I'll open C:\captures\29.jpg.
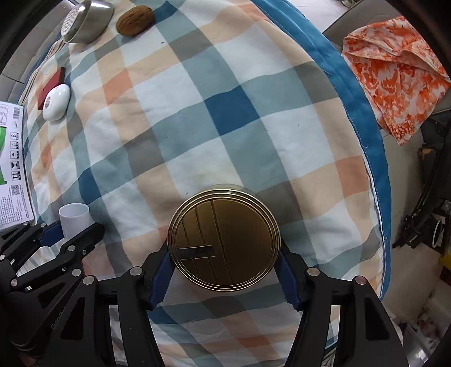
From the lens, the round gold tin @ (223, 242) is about 9.1 centimetres away.
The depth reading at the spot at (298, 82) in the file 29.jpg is 9.4 centimetres.
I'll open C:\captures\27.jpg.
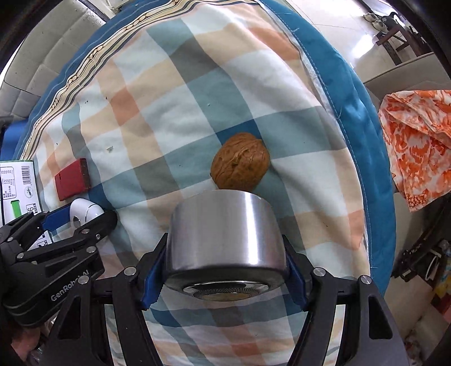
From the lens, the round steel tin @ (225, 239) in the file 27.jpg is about 7.7 centimetres away.
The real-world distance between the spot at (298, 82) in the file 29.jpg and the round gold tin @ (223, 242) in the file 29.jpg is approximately 11.5 centimetres.
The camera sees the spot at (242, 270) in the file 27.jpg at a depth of 7.2 centimetres.
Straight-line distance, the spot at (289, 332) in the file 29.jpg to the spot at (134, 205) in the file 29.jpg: 20.2 centimetres.
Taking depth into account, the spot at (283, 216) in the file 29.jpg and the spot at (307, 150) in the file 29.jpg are 4.7 centimetres apart.
